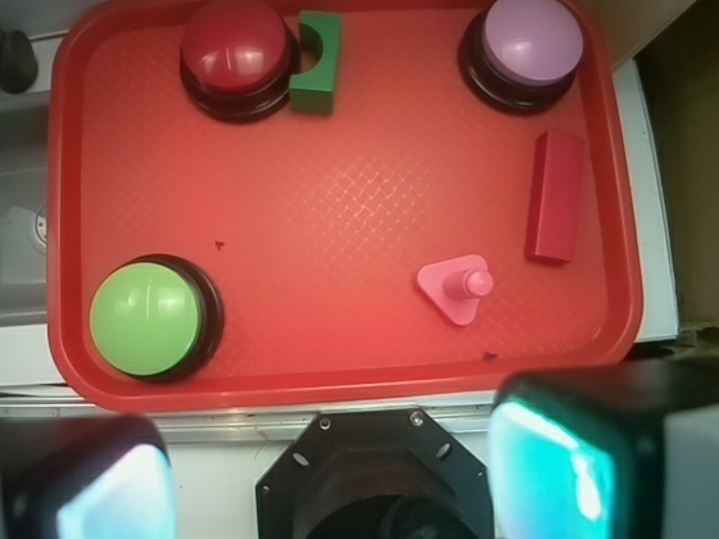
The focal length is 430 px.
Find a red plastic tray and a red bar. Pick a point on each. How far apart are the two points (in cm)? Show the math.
Red plastic tray: at (330, 220), depth ~ 29.9 cm
Red bar: at (557, 195), depth ~ 28.7 cm
Offset across the image ~ 15.8 cm
Depth offset = 29.9 - 28.7 = 1.2 cm
Distance = sqrt(offset across the image**2 + depth offset**2) = sqrt(15.8**2 + 1.2**2) = 15.8 cm
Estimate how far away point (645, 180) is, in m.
0.315
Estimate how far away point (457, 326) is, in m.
0.294
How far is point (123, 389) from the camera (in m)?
0.284
